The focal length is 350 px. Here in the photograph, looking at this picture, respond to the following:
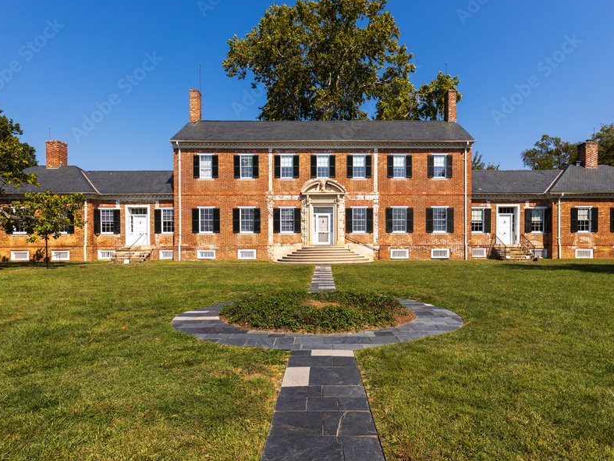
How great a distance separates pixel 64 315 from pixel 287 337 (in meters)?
4.91

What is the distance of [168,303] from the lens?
336 inches

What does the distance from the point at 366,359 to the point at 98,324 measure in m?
4.96

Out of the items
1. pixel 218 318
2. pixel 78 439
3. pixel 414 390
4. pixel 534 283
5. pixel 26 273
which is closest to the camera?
pixel 78 439

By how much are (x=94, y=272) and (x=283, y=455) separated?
17.0 meters

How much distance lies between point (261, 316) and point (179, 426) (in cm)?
341

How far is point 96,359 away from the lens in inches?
186

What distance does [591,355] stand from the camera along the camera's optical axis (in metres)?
4.48

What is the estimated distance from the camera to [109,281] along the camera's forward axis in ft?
42.6

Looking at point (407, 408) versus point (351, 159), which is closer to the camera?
point (407, 408)

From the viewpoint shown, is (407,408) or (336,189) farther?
(336,189)

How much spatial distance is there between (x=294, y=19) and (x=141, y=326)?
1194 inches

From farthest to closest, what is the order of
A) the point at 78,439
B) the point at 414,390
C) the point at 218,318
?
the point at 218,318 → the point at 414,390 → the point at 78,439

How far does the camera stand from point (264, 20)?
95.8 ft

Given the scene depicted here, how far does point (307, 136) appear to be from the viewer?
23.4m

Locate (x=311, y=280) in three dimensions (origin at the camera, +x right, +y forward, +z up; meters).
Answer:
(0.19, 13.09, -1.84)

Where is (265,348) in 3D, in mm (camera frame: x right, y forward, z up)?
(-588, 5097, -1689)

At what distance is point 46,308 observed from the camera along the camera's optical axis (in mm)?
8116

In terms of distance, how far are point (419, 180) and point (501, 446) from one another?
2145 centimetres

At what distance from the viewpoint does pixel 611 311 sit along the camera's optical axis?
6958 mm

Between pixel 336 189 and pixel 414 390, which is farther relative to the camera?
pixel 336 189

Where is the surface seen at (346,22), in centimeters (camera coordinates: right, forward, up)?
(331, 2913, 1743)

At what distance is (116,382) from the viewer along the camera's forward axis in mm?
3915
